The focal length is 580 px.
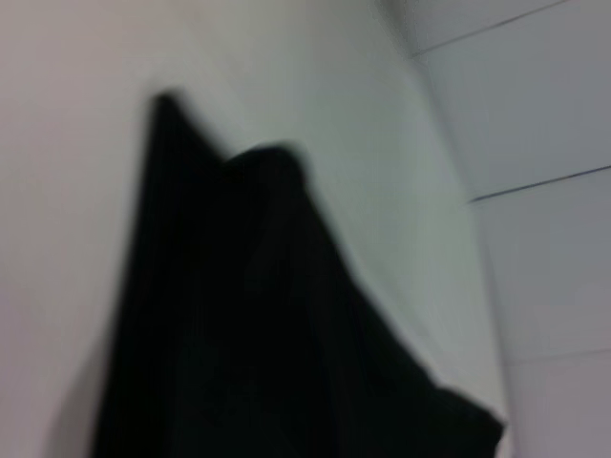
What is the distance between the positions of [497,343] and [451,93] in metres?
0.431

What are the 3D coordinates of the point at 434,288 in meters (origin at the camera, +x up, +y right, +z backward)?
(-0.068, 0.161, -0.690)

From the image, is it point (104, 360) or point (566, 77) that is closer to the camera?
point (104, 360)

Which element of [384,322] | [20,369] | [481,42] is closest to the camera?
[20,369]

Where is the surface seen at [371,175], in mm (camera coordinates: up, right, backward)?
(56, 71, -571)

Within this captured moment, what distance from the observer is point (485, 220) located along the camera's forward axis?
3.640ft

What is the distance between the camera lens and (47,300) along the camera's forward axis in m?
0.195

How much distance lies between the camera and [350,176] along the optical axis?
0.513 meters

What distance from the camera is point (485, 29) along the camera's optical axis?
0.913m

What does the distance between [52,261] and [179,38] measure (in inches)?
6.23

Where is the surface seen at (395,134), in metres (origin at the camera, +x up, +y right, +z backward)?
(0.117, 0.116, -0.697)

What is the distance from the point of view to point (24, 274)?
190mm

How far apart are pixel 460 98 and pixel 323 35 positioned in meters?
0.537

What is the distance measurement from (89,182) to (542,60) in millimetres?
885

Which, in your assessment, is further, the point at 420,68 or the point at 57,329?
the point at 420,68

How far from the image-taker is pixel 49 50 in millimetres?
225

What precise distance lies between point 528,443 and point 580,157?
0.503 m

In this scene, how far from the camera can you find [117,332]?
0.719ft

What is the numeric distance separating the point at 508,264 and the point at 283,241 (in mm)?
802

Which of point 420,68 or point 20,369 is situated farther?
point 420,68

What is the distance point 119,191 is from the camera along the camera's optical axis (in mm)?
239

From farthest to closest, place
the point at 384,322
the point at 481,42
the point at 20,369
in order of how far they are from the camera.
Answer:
the point at 481,42 > the point at 384,322 > the point at 20,369

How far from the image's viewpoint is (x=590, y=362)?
90.2cm
